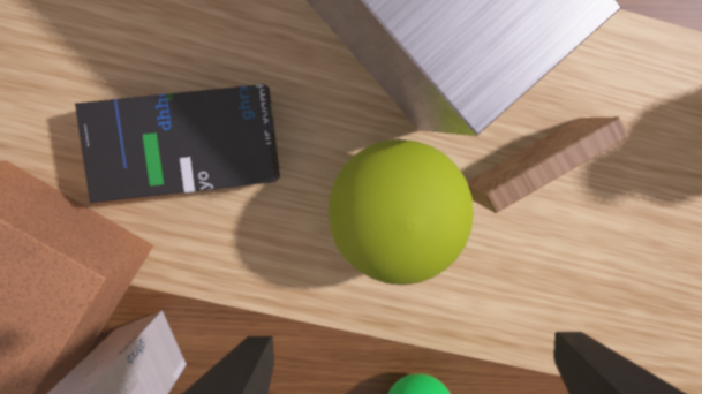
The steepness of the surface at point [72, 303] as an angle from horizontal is 0 degrees.
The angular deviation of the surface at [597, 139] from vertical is 89 degrees.
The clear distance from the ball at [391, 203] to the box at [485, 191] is 0.7 cm.
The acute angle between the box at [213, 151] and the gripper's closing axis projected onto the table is 5 degrees.
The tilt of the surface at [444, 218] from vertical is 66 degrees.
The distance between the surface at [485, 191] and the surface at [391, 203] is 6.1 cm.
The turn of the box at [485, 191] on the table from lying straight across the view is 30 degrees.
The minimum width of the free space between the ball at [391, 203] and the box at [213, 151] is 3.0 cm.
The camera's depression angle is 81 degrees.
